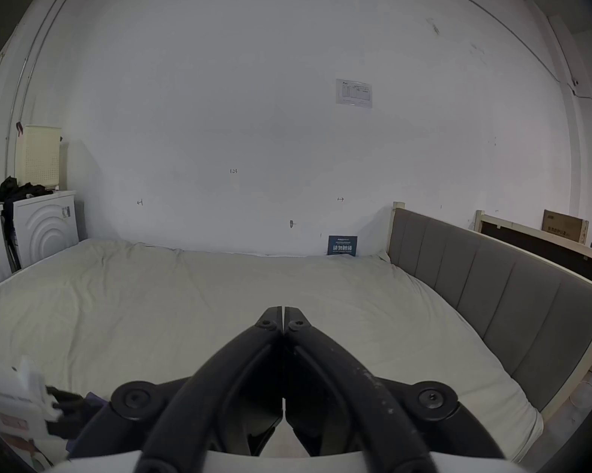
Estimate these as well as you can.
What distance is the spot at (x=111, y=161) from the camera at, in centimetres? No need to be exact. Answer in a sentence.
The range from the camera to the spot at (x=111, y=161) is 102 centimetres.
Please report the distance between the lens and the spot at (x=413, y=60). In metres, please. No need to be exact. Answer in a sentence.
From the viewpoint of this photo, the spot at (x=413, y=60) is 0.96 metres away.
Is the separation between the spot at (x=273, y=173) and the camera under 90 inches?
yes
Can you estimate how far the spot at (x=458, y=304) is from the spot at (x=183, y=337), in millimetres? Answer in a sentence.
distance from the spot at (x=183, y=337) to the spot at (x=458, y=304) is roughly 857 millimetres
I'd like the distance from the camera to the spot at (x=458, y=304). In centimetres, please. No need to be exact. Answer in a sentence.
The distance between the lens and the spot at (x=458, y=304) is 57 centimetres.
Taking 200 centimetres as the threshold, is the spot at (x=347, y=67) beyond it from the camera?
no
